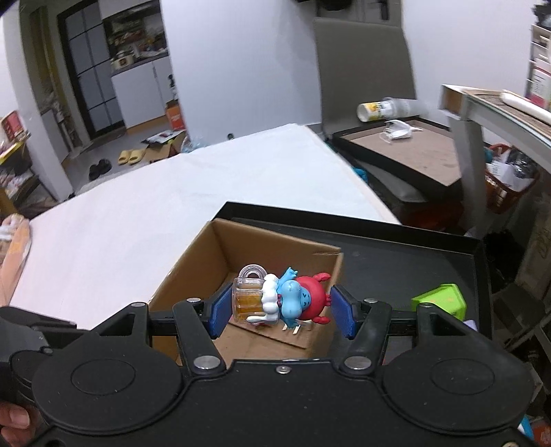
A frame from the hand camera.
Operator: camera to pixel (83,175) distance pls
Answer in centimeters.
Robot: 174.7 cm.
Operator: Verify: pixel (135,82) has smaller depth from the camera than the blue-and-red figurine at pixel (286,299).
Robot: No.
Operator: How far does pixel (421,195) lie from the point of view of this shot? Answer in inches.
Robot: 18.4 in.
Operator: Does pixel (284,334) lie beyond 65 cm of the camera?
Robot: No.
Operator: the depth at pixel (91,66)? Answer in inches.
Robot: 75.6 in.
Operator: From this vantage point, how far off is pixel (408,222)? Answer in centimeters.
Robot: 49.9 cm.
